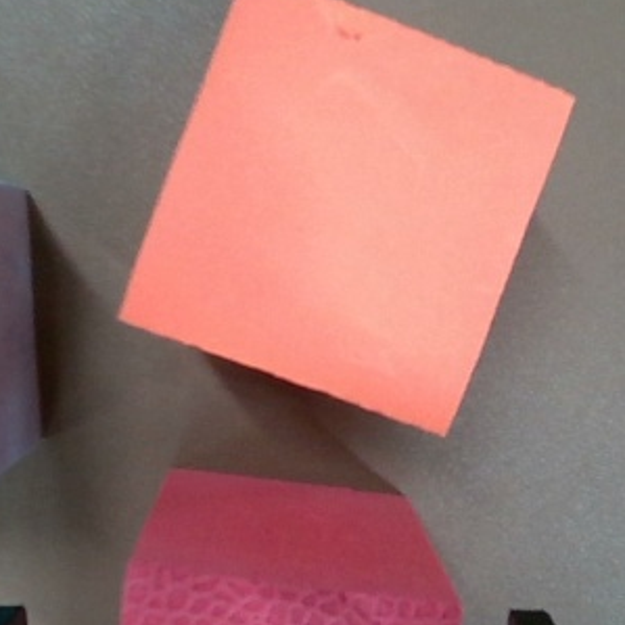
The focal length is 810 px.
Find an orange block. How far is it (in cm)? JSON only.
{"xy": [356, 182], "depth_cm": 13.4}
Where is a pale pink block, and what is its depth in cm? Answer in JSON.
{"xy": [291, 613], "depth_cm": 14.1}
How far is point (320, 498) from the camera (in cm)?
19.0
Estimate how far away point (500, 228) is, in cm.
13.6
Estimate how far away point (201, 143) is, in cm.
13.2
